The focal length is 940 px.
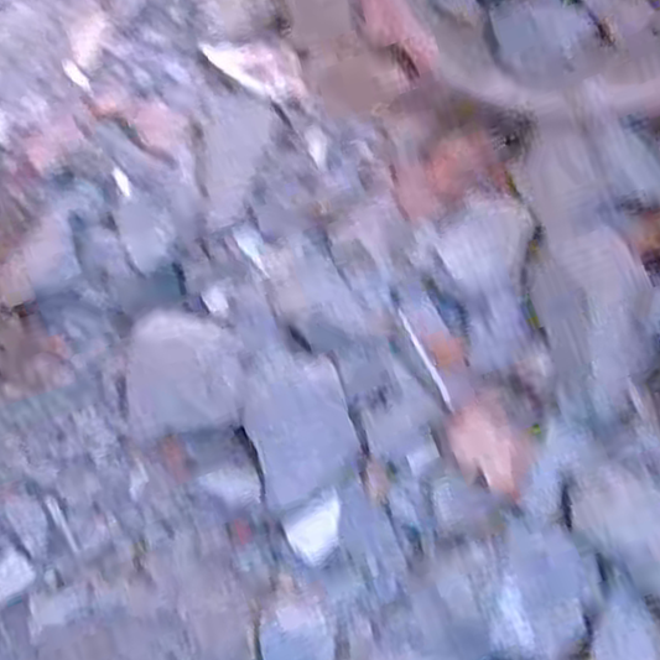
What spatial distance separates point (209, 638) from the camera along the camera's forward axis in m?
0.499

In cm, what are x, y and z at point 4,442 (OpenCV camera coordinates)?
(-17.5, 6.0, 52.5)

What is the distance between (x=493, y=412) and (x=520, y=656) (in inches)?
4.43

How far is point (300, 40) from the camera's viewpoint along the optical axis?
0.530m

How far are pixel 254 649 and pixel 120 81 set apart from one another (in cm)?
32.0

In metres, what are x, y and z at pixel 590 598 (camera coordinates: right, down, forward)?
(0.120, 0.124, 0.441)

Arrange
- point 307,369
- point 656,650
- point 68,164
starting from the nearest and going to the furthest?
point 656,650
point 307,369
point 68,164

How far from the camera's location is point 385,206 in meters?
0.486

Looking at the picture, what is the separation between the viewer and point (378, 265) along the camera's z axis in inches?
18.67

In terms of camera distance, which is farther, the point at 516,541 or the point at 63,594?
the point at 63,594

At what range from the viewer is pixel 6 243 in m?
0.525

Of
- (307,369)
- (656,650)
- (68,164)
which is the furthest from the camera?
(68,164)

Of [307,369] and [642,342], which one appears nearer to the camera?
[642,342]

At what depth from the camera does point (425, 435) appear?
47.1 centimetres

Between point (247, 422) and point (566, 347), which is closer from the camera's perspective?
point (566, 347)

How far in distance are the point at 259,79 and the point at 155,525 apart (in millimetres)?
248

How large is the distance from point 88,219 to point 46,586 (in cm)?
19.4

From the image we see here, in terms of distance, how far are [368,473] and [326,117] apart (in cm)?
19.4

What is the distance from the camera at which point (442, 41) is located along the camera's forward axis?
44.3 centimetres

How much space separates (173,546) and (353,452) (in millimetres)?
108

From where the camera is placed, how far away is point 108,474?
51.5 cm

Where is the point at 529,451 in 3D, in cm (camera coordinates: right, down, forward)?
(9.5, 5.8, 45.3)

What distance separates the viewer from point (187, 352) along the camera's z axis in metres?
0.499
